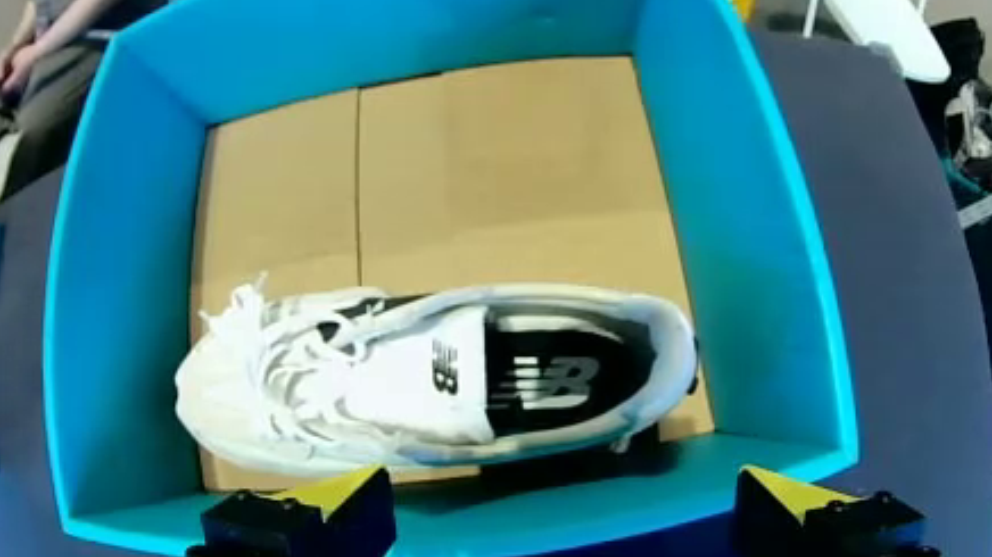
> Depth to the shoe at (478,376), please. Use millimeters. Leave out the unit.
176
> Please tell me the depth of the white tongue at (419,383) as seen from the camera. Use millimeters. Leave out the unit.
181
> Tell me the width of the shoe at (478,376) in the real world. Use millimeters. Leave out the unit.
68
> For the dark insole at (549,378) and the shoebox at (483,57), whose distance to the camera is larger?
shoebox
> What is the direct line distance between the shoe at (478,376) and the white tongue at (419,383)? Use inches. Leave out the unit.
1.0
